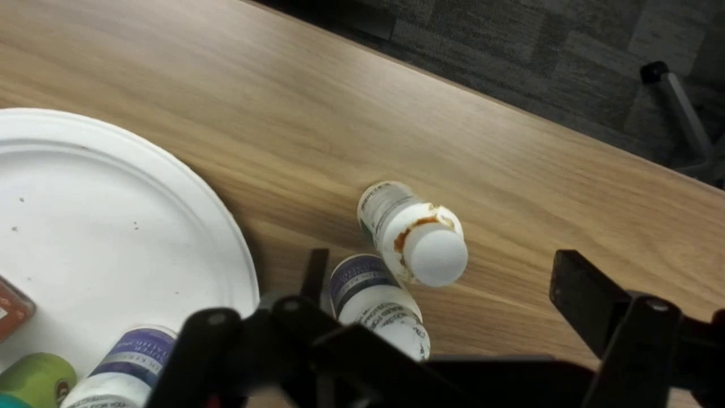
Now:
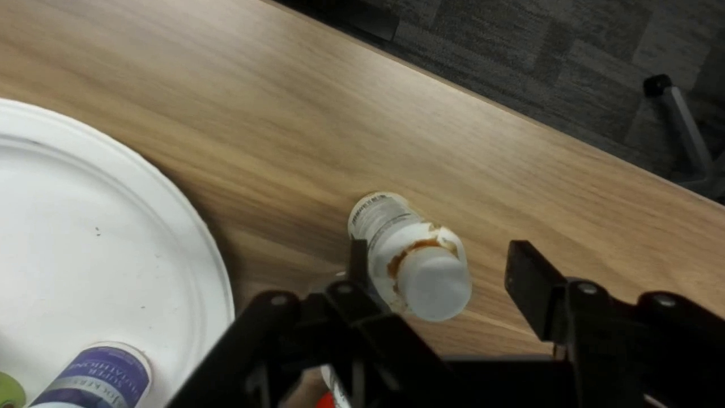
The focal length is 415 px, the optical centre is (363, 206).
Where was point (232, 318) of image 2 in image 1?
[257, 299]
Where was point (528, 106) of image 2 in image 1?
[526, 98]
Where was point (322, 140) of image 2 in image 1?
[331, 136]
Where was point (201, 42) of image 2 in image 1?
[221, 53]
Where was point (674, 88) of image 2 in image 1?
[670, 74]
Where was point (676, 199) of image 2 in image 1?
[657, 177]
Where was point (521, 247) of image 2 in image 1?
on the gripper
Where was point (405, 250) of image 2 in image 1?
[409, 227]
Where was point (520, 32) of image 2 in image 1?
[516, 25]
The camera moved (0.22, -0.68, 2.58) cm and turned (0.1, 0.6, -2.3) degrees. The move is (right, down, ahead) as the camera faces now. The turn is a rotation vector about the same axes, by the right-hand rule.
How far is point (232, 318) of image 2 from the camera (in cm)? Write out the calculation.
Match in image 1: (257, 299)
Lens distortion: small
With the camera's turn undone = (257, 299) rotated by (-0.1, -0.6, 2.3) degrees = (249, 296)
Disparity in y = 296 - 318 = -22 px
Pixels from centre = 296 - 206 = 90 px
Depth = (focal length × move down - pixels from centre × move ahead) / disparity = (415 × (-0.68) - 90 × 2.58) / (-22) = (-282.2 - 232.2) / (-22) = -514.4 / (-22) = 23.4 cm
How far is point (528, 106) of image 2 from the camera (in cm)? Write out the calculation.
Match in image 1: (526, 98)
Lens distortion: small
With the camera's turn undone = (526, 98) rotated by (-0.1, -0.6, 2.3) degrees = (525, 106)
Disparity in x = 525 - 528 = -3 px, too small to triangulate
Depth by eye ≈ 139.0 cm
